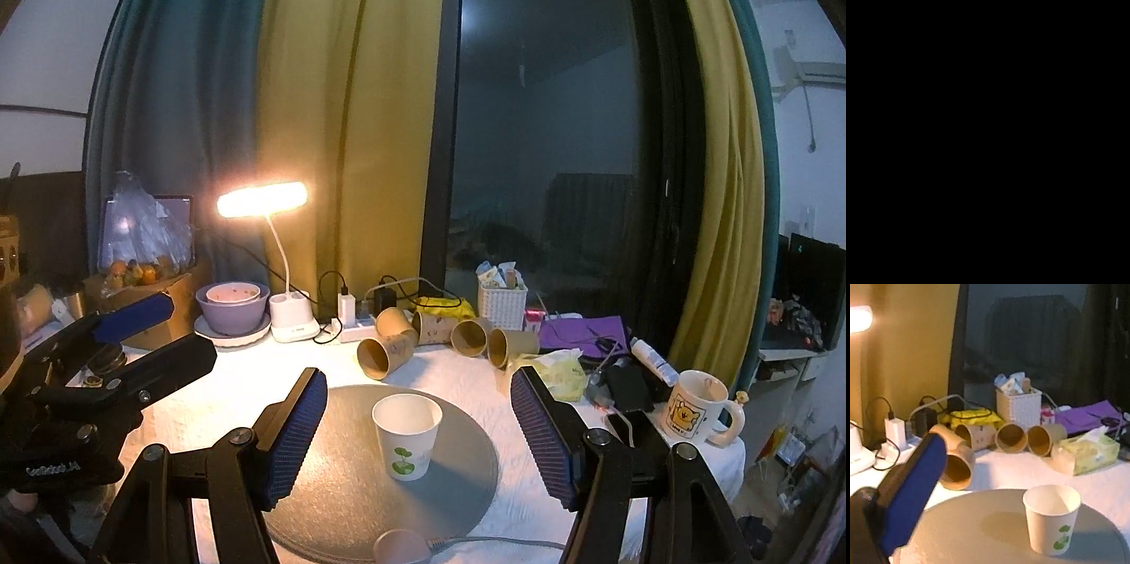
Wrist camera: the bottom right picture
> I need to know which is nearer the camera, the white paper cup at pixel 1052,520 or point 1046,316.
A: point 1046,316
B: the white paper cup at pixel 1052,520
B: the white paper cup at pixel 1052,520
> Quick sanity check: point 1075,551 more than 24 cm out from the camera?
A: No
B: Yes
B: Yes
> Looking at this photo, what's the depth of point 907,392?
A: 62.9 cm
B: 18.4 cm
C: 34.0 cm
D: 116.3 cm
A: 62.9 cm
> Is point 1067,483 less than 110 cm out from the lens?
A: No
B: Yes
B: Yes
